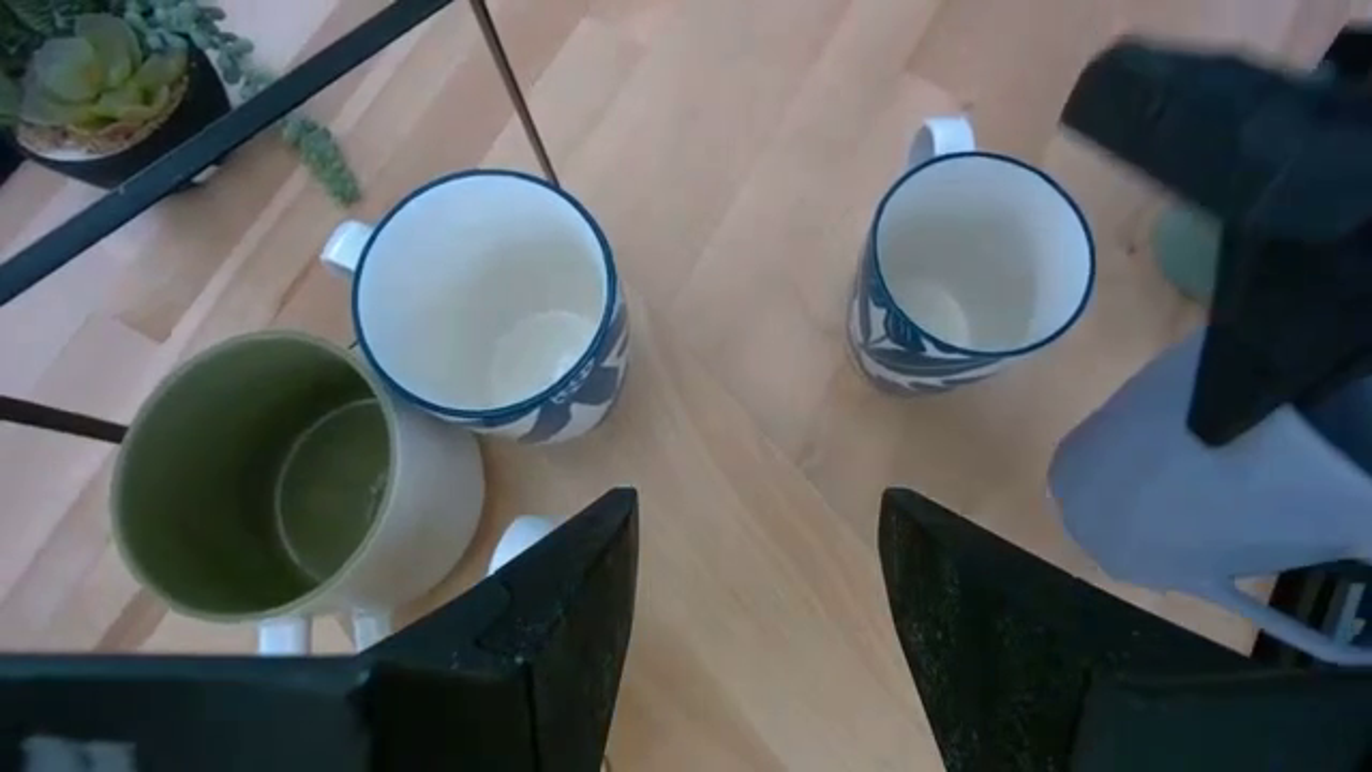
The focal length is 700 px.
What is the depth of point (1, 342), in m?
0.38
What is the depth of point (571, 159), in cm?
40.6
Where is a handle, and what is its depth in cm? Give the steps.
Pixel: (350, 236)
Edge pixels: (333, 271), (358, 221)
Apparent size = sqrt((358 - 333)^2 + (271 - 221)^2) = 56 px
Actual size: about 2.0 cm
Distance = focal length * actual size / apparent size = 700 * 2.0 / 56 = 25.0 cm
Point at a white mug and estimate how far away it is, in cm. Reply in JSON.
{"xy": [517, 288], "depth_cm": 29.8}
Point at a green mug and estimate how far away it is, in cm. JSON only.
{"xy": [296, 494], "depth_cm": 30.3}
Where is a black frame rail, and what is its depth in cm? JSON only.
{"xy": [249, 119], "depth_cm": 19.9}
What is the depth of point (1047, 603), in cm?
6.8
